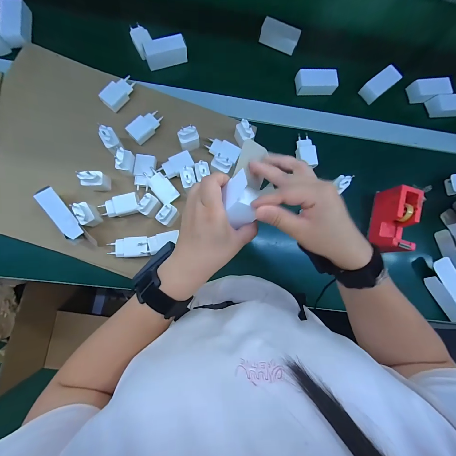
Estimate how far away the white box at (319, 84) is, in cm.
55.8
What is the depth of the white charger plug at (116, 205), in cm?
47.4
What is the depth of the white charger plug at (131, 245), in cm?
46.5
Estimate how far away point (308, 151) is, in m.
0.517
